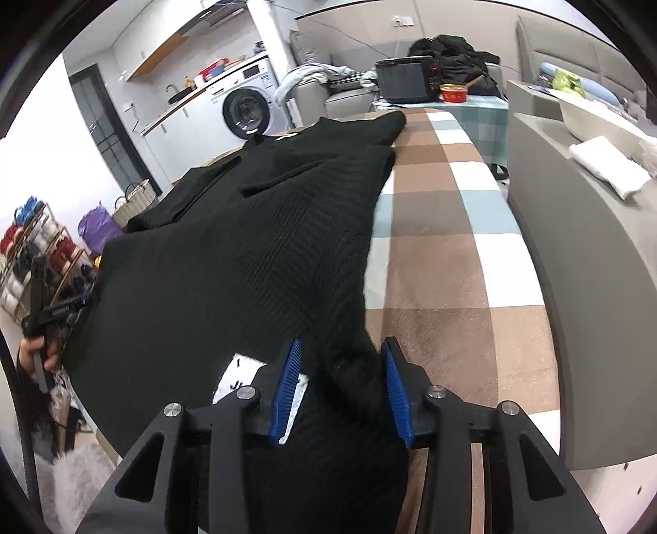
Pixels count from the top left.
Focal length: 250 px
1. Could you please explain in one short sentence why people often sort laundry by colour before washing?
It helps stop dye from dark clothes from staining lighter ones.
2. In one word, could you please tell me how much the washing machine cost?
Unknown
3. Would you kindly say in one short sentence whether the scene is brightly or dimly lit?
The scene is brightly lit.
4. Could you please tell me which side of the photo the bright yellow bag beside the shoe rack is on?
The bag beside the shoe rack is on the left side, but it is purple rather than bright yellow.
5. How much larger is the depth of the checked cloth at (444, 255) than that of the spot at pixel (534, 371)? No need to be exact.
7 centimeters
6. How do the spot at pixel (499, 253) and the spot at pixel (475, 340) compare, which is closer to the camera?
the spot at pixel (475, 340)
